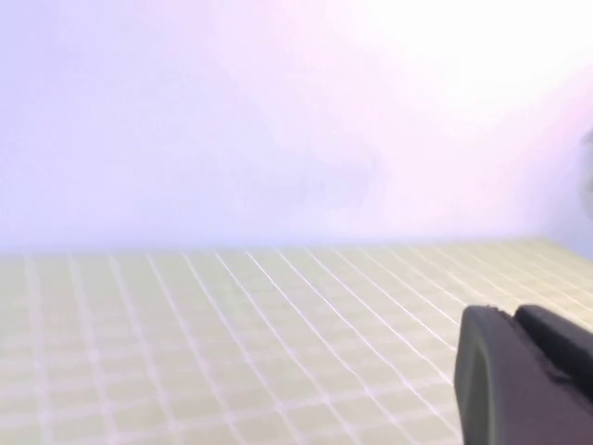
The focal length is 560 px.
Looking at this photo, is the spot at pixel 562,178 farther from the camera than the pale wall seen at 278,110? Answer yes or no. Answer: Yes.
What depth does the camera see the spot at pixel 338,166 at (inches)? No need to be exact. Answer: 33 in, roughly.
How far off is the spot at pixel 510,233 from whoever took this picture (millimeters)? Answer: I'd say 1011 mm.
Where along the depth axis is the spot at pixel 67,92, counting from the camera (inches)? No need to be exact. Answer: Its depth is about 26 in.
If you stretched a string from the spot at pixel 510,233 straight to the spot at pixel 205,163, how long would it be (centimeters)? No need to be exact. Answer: I'd say 58 cm.
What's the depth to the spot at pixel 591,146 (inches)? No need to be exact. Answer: The depth is 39 in.
